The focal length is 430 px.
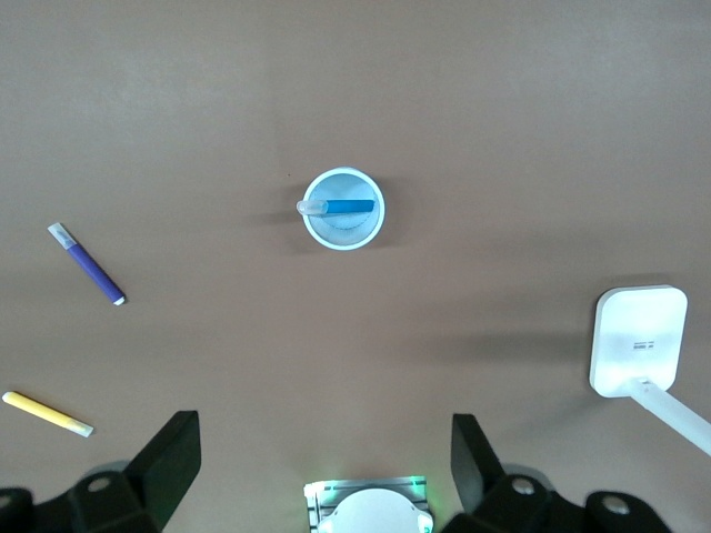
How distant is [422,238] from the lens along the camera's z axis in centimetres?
57.8

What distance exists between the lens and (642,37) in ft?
1.676

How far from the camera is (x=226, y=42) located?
0.509 meters

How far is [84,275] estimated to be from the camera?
590 millimetres

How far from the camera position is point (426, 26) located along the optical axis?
50.5 cm

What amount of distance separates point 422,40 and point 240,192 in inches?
11.52

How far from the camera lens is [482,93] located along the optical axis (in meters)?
0.528

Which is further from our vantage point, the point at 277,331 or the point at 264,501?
the point at 264,501

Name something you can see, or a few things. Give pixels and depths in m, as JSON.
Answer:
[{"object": "blue cup", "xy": [346, 233], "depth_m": 0.535}, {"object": "blue marker", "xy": [346, 208], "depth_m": 0.515}]

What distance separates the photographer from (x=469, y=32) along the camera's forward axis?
0.508 metres

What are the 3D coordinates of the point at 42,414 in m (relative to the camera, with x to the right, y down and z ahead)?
(-0.475, 0.221, 0.641)

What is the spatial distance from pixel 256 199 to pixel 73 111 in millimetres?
246

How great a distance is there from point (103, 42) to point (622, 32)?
2.033 feet

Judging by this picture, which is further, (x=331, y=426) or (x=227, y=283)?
(x=331, y=426)

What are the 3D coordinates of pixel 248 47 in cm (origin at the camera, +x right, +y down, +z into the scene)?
(-13.1, -26.4, 51.0)

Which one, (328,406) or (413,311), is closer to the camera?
(413,311)

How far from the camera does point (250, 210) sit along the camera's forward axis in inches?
22.30

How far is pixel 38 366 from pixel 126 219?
0.274 metres
